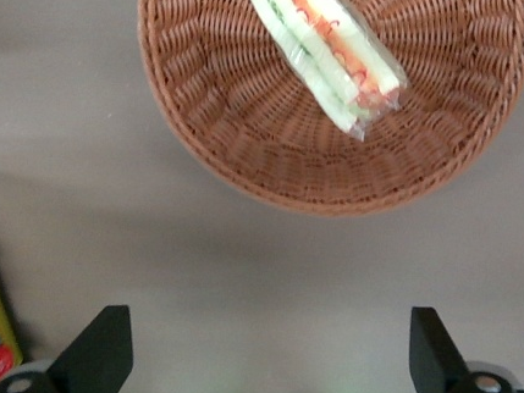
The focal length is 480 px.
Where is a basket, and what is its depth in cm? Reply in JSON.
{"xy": [209, 106], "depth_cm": 40.7}
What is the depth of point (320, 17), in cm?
31.4
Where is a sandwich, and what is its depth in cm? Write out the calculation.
Pixel: (324, 43)
Edges: (291, 64), (356, 12)
Size in the image = √((356 - 291)² + (64 - 12)²) = 83 px
True size ≈ 5.5 cm
Distance from the camera = focal length × true size / size in the image = 480 × 5.5 / 83 = 31.8 cm
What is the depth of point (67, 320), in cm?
55.5
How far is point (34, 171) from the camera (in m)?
0.474
